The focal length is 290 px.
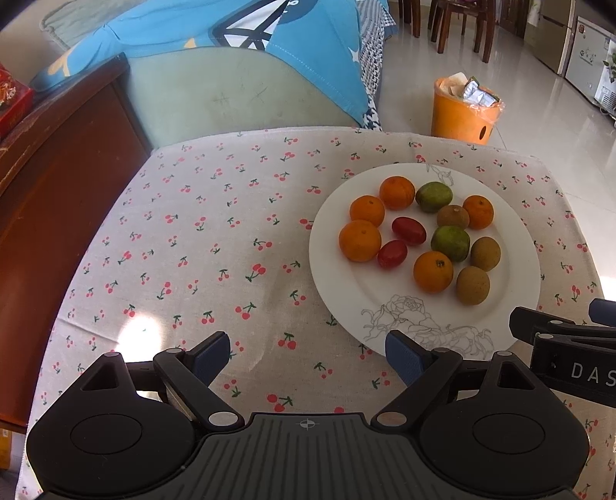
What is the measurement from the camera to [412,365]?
10.6 centimetres

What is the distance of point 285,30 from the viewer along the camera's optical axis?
22.6 centimetres

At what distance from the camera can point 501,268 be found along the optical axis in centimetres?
20.7

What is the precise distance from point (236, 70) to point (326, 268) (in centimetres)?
25.7

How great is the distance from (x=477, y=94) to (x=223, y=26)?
2.042ft

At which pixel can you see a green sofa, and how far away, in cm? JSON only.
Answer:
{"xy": [230, 96], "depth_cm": 30.7}

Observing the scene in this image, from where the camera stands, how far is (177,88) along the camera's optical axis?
29.8 cm

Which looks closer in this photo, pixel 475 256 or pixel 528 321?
pixel 528 321

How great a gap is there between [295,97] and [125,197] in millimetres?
252

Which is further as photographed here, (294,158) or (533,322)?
(294,158)

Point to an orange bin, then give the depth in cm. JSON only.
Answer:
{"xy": [464, 114], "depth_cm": 56.1}

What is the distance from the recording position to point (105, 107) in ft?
0.878

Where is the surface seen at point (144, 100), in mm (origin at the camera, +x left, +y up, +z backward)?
(236, 238, -314)

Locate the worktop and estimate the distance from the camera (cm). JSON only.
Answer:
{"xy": [200, 246], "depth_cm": 26.2}

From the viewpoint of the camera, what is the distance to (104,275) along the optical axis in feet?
0.830

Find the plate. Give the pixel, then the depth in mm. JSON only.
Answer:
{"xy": [330, 269], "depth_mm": 223}

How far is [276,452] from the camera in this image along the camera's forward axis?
1.94 inches

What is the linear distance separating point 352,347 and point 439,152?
25.4 centimetres

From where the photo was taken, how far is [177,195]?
30.8cm

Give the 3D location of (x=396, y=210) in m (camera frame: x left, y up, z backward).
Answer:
(-0.081, 0.051, -0.253)

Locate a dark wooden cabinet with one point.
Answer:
(57, 184)

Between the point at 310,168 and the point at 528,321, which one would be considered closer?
the point at 528,321

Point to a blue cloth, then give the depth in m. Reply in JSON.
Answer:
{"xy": [300, 34], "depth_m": 0.229}
